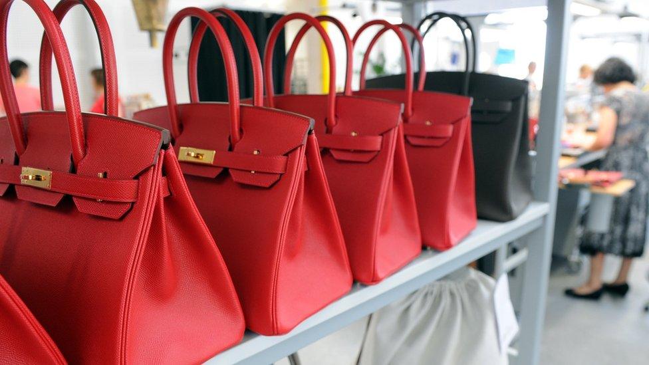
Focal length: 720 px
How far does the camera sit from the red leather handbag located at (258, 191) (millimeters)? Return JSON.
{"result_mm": 917}
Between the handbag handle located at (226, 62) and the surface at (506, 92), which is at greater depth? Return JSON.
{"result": "surface at (506, 92)"}
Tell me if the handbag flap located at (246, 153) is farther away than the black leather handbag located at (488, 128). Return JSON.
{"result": false}
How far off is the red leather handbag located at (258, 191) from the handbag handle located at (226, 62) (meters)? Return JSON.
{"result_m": 0.167}
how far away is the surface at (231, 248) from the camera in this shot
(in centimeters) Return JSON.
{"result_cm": 93.3}
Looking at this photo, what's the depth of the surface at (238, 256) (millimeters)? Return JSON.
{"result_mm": 927}
